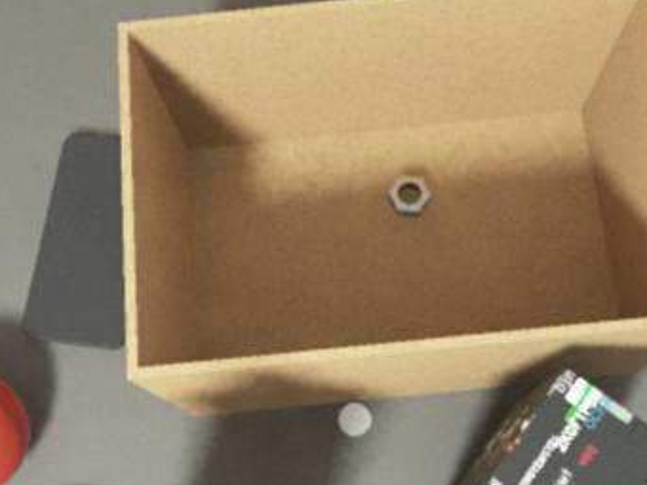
- Any idea how far pixel x=172, y=103 is from pixel x=191, y=242?
A. 2.2 centimeters B. 4.8 centimeters C. 1.0 centimeters D. 10.1 centimeters
- D. 10.1 centimeters
- Is pixel x=109, y=54 more remote from the camera than pixel x=172, y=103?
A. No B. Yes
- B. Yes
- Could you estimate how far pixel x=191, y=242 is from the camera?
A. 18.9 centimeters B. 34.3 centimeters C. 10.4 centimeters D. 62.5 centimeters
- D. 62.5 centimeters
- how far away is pixel x=381, y=204 from the camera in this shot
A. 115.1 centimeters B. 209.7 centimeters C. 34.6 centimeters D. 63.1 centimeters
- D. 63.1 centimeters
- How far into the scene is pixel x=96, y=440, counting from the camera?
A. 29.9 centimeters B. 59.5 centimeters
- B. 59.5 centimeters
- Please give distance of pixel x=109, y=54 from pixel x=96, y=440.
A. 29.3 centimeters B. 59.0 centimeters
- A. 29.3 centimeters
- Judging from the image, how far is pixel x=381, y=204 from pixel x=198, y=113?
A. 7.5 centimeters B. 14.4 centimeters
- B. 14.4 centimeters
- Give me the range from the camera to pixel x=198, y=113.
A. 99.0 centimeters B. 164.3 centimeters C. 59.7 centimeters
- C. 59.7 centimeters
